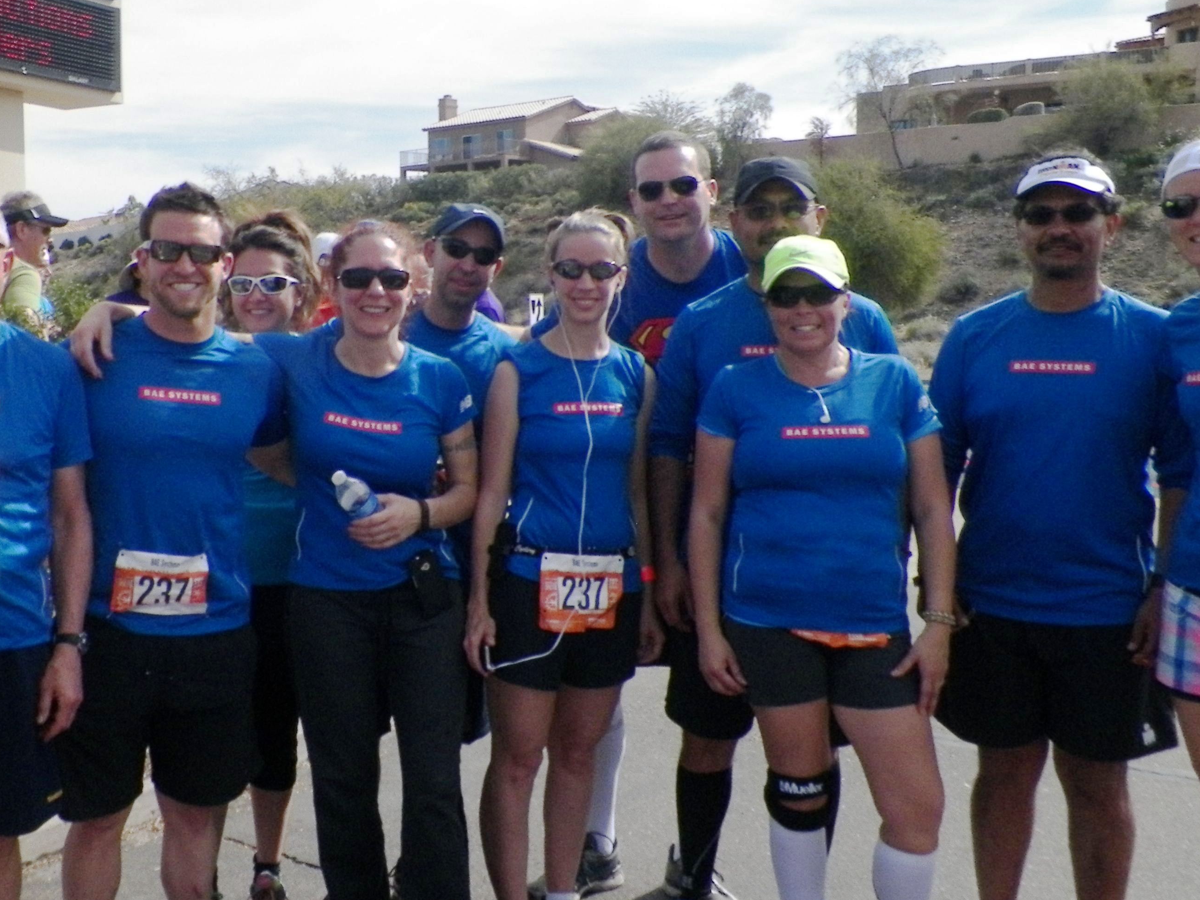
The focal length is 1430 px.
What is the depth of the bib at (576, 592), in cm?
307.0
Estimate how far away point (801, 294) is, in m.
2.716
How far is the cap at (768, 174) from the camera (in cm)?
312.0
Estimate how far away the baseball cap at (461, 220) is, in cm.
332.0
